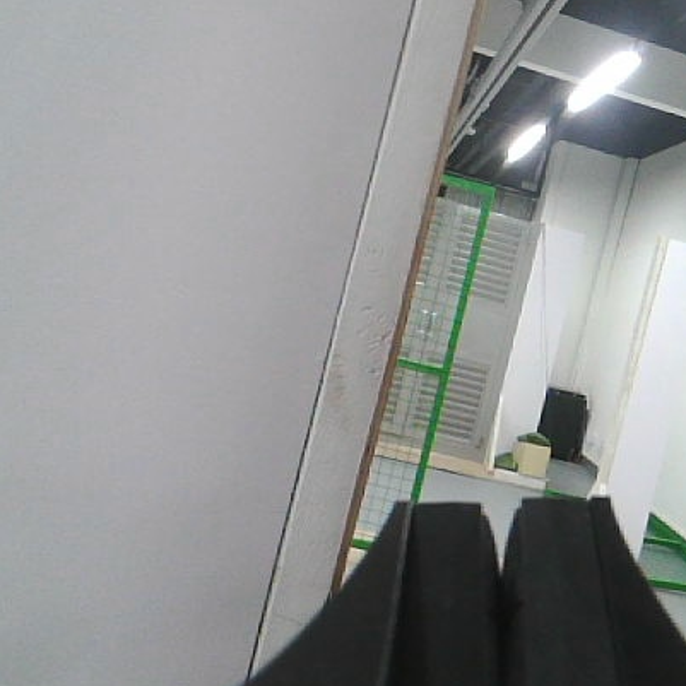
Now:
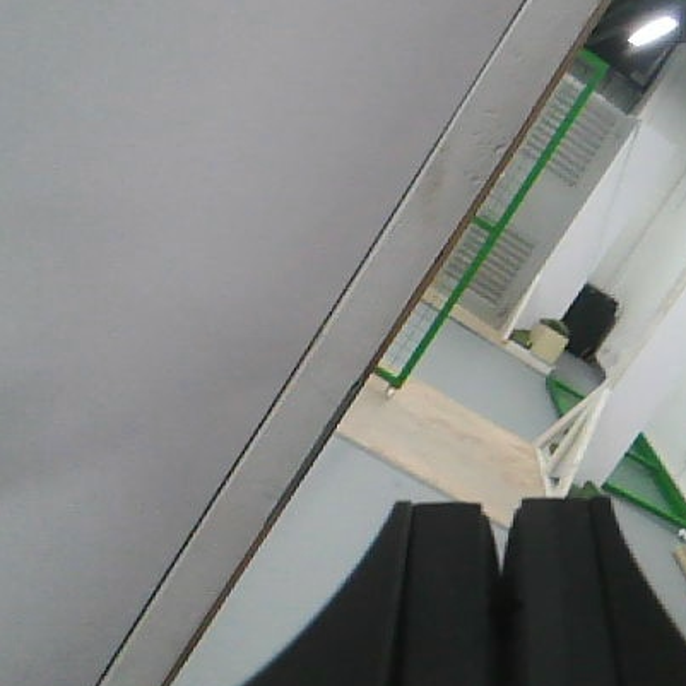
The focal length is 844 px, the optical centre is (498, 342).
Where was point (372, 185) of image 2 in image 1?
[281, 409]
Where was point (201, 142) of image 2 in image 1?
[109, 429]
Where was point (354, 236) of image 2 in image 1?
[281, 461]
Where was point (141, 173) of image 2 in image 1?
[60, 477]
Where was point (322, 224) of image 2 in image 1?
[247, 461]
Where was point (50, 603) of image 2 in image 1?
out of view
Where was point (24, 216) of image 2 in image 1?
out of view
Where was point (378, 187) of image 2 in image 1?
[288, 409]
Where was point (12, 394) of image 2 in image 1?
out of view
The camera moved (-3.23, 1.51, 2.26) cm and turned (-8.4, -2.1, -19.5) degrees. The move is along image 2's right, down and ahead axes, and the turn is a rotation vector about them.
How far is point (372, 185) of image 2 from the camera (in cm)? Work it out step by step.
In image 1: (281, 409)
Lens distortion: small
Without the rotation = (281, 409) rotated by (8.4, 2.1, 19.5) degrees = (323, 216)
Disparity in x = 323 - 372 = -49 px
Pixels from centre = 323 - 498 = -175 px
Depth = (focal length · move right - pixels from centre · move ahead) / disparity = (844 · (-3.23) - (-175) · 2.26) / (-49) = (-2726.12 - (-395.5)) / (-49) = -2330.62 / (-49) = 47.6 cm
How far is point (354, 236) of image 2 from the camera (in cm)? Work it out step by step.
In image 1: (281, 461)
Lens distortion: small
Without the rotation = (281, 461) rotated by (8.4, 2.1, 19.5) degrees = (308, 265)
Disparity in x = 308 - 354 = -46 px
Pixels from centre = 308 - 498 = -190 px
Depth = (focal length · move right - pixels from centre · move ahead) / disparity = (844 · (-3.23) - (-190) · 2.26) / (-46) = (-2726.12 - (-429.4)) / (-46) = -2296.72 / (-46) = 49.9 cm
